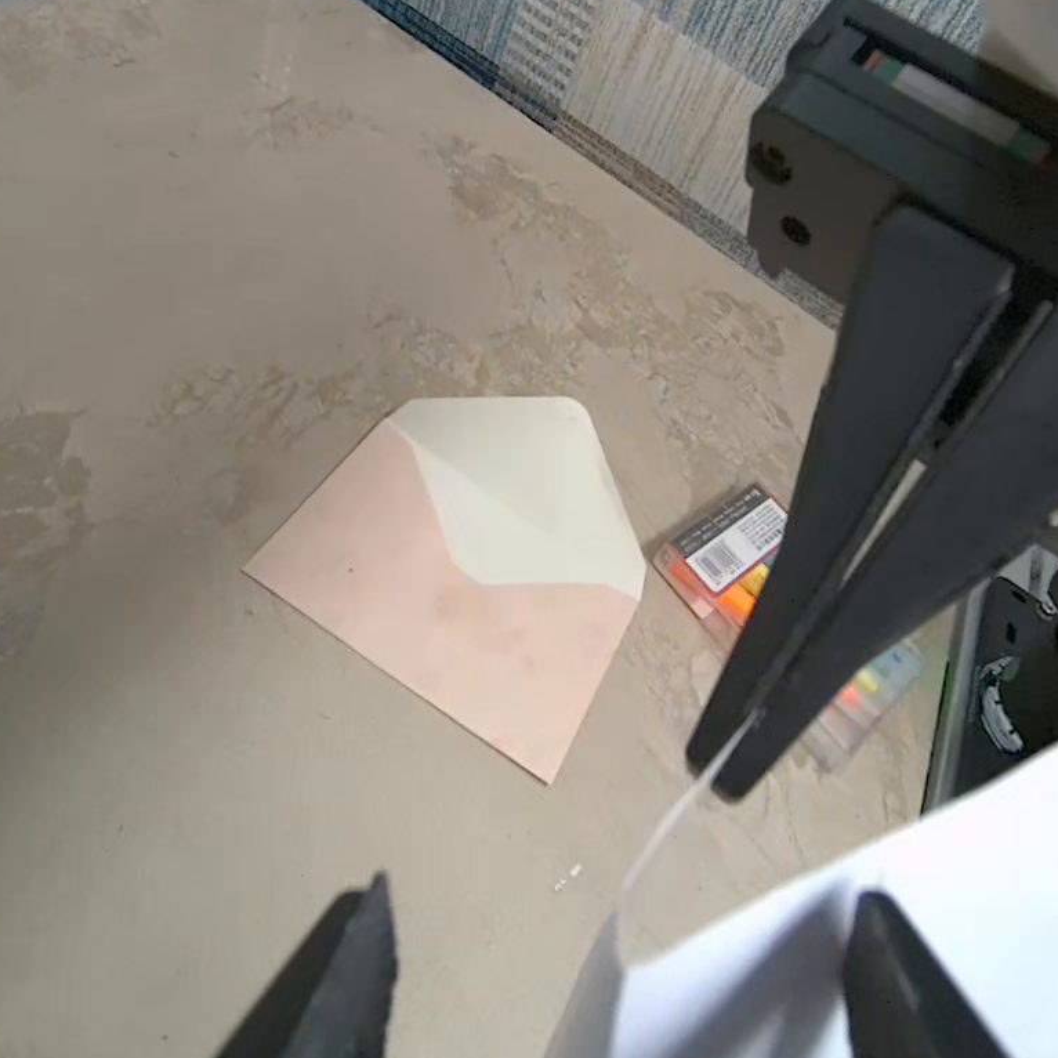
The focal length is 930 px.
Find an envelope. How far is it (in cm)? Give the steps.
Position in the image: (459, 555)
Edges: (356, 448), (622, 636)
Size in the image = sqrt((622 - 356)^2 + (636 - 448)^2) = 326 px
Actual size ≈ 16.1 cm
Depth = focal length * actual size / size in the image = 930 * 16.1 / 326 = 45.9 cm
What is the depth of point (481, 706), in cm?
41.0
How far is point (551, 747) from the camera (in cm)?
41.0
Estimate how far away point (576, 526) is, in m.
0.498
